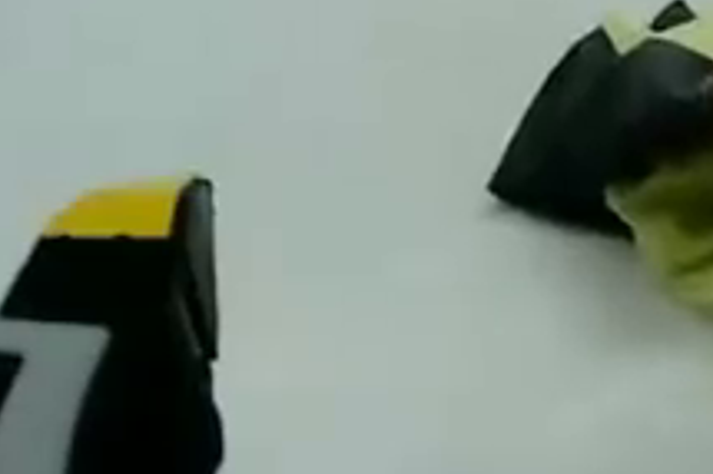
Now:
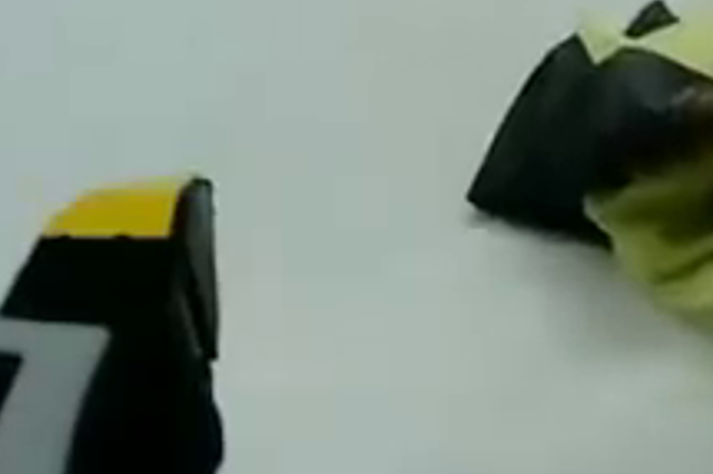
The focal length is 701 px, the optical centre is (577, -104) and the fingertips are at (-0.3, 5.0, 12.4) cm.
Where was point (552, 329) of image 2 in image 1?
[567, 324]
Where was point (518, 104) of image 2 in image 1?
[539, 100]
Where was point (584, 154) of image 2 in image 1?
[607, 145]
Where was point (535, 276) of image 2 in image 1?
[552, 269]
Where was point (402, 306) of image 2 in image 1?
[417, 298]
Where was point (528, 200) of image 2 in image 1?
[549, 192]
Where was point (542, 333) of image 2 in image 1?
[556, 327]
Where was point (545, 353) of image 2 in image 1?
[558, 347]
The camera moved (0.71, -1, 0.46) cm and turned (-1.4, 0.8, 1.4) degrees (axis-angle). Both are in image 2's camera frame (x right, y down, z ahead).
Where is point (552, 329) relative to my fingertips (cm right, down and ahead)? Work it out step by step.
In image 1: (567, 324)
Lens distortion: too large to triangulate
Depth by eye ≈ 24.0 cm
Right of the camera ≈ -1.0 cm
Down from the camera ≈ 17.2 cm
Offset = (right, down, depth) - fingertips = (-1.0, 17.2, 24.0) - (-0.3, 5.0, 12.4) = (-0.7, 12.2, 11.6) cm
Would closing now pinch that exact spot? no
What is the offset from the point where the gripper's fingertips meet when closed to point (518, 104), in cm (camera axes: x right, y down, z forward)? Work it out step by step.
In image 1: (539, 100)
Lens distortion: too large to triangulate
Depth by eye ≈ 30.4 cm
Right of the camera ≈ -2.6 cm
Down from the camera ≈ 9.3 cm
Offset = (right, down, depth) - fingertips = (-2.6, 9.3, 30.4) - (-0.3, 5.0, 12.4) = (-2.3, 4.3, 18.0) cm
Would closing now pinch that exact spot? no
